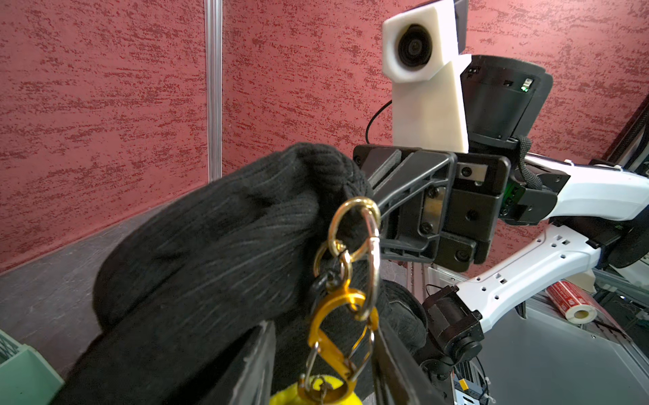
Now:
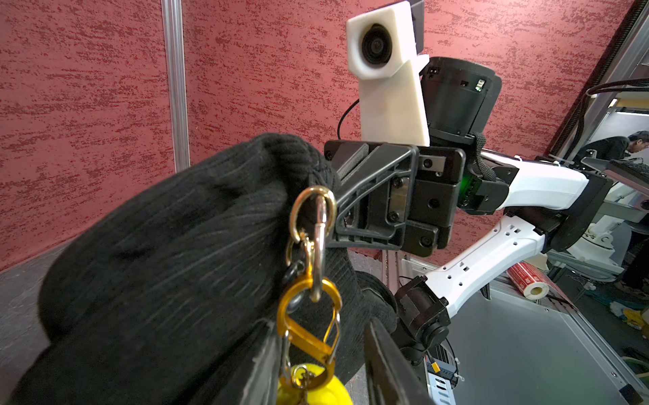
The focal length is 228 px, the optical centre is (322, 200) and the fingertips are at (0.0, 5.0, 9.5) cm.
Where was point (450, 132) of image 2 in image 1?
[490, 136]
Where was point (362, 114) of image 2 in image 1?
[394, 115]
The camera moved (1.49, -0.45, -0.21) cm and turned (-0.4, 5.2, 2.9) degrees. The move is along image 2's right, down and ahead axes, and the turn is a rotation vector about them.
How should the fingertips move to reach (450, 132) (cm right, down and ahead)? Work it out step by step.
In image 1: (490, 136)
Lens distortion: small
Without the rotation = (490, 136) rotated by (0.4, -5.2, -2.9) degrees = (457, 131)
Disparity in x = 457 - 450 = 7 px, too small to triangulate
Estimated depth ≈ 20.7 cm
Right of the camera ≈ 11.6 cm
Down from the camera ≈ -5.8 cm
Offset = (right, down, depth) - fingertips = (11.6, -5.8, 20.7) - (0.0, 5.0, 9.5) = (11.6, -10.8, 11.2) cm
If I closed now, would that point be between the fingertips? no
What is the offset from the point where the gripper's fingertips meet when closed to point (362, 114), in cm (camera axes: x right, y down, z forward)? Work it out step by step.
In image 1: (394, 115)
Lens distortion: small
Without the rotation = (394, 115) rotated by (0.4, -5.2, -2.9) degrees = (368, 112)
Disparity in x = 368 - 362 = 6 px, too small to triangulate
Estimated depth ≈ 16.9 cm
Right of the camera ≈ 3.0 cm
Down from the camera ≈ -6.0 cm
Offset = (right, down, depth) - fingertips = (3.0, -6.0, 16.9) - (0.0, 5.0, 9.5) = (3.0, -11.0, 7.4) cm
If I closed now, would that point be between the fingertips? no
